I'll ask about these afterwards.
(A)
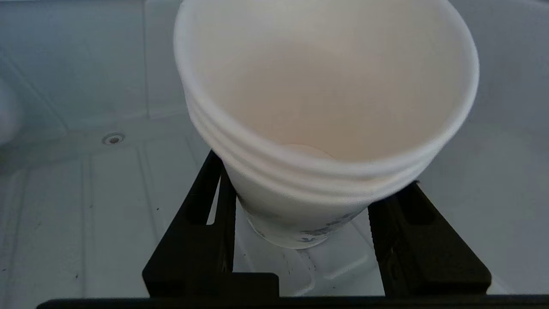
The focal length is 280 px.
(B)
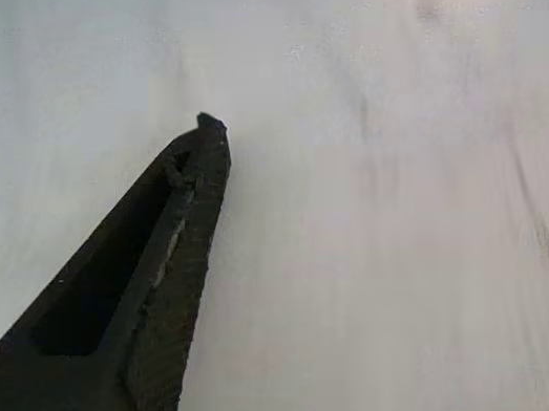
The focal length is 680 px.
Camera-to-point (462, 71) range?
Approx. 0.16 meters.
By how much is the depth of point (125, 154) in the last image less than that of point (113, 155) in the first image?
0.03 meters.
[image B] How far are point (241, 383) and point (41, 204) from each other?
Approx. 0.05 meters.
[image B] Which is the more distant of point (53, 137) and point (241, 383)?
Point (53, 137).
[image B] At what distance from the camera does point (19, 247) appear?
Approx. 0.14 meters.
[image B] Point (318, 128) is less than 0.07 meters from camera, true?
No.
